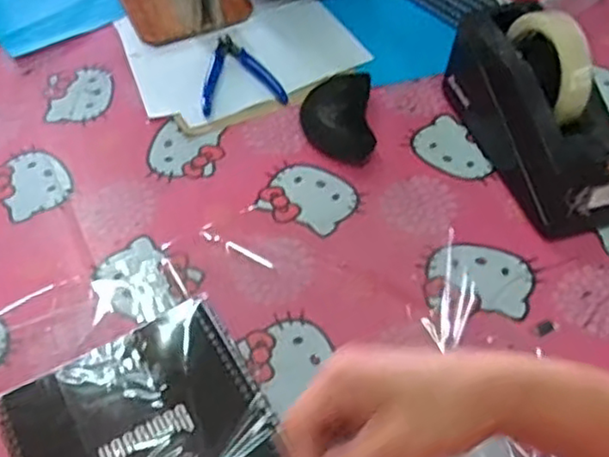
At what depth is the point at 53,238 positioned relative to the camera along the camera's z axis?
560 millimetres

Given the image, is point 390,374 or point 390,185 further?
point 390,185

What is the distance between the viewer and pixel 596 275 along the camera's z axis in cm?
56.5

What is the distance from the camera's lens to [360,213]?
0.595 m

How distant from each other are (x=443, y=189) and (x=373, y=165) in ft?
0.218

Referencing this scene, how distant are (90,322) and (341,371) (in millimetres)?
270

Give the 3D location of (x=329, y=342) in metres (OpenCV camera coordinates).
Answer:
(0.019, 0.089, 0.518)

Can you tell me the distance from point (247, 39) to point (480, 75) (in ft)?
0.830

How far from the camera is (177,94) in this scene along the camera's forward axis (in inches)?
26.32

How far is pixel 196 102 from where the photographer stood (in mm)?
659

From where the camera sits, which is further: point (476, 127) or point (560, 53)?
point (476, 127)

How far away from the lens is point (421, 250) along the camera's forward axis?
57.3 cm

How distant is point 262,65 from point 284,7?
107mm

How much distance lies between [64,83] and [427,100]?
0.377m

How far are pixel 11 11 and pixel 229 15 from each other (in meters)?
0.257

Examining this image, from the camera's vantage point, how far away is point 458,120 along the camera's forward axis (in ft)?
2.176

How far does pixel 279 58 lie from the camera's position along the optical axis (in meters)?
0.709

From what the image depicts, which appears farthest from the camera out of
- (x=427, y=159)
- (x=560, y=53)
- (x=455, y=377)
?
(x=427, y=159)

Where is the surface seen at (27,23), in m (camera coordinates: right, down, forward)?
(-0.318, -0.236, 0.733)

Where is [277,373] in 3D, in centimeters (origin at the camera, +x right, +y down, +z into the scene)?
(-2.1, 10.9, 50.0)

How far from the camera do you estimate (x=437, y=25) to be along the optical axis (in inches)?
29.77

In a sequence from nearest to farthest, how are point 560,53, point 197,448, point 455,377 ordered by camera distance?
point 455,377, point 197,448, point 560,53
